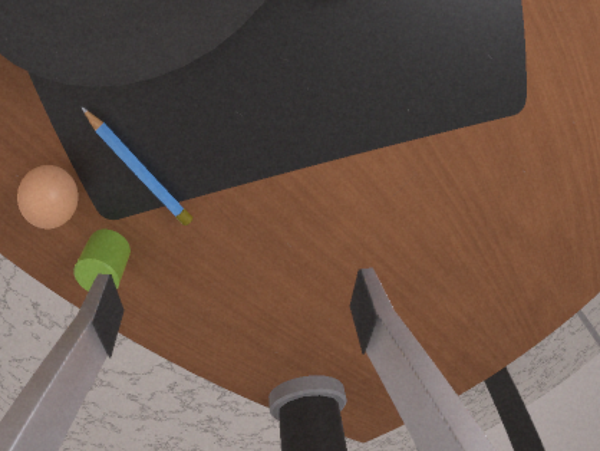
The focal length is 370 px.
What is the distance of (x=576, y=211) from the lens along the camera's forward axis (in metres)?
0.311

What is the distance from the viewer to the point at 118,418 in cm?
222.5

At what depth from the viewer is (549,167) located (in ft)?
0.898

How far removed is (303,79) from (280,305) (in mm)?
188

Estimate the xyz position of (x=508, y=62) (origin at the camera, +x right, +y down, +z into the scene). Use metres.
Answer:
(0.152, -0.110, 0.217)

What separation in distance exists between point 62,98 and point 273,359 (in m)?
0.302

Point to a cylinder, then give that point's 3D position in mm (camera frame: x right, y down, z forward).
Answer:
(102,257), at (-131, 23, 222)

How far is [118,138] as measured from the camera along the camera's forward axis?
0.206 meters

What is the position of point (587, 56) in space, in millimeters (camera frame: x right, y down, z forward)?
(244, -130, 220)

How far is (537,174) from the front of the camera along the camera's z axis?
276 millimetres

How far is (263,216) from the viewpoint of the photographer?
0.260m

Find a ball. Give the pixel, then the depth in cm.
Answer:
(48,197), 18.5 cm

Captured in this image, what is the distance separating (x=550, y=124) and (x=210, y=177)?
272 mm

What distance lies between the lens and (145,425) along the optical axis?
7.556 ft

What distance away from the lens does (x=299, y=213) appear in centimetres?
26.3

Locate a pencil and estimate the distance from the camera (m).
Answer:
[138, 168], 0.216 m
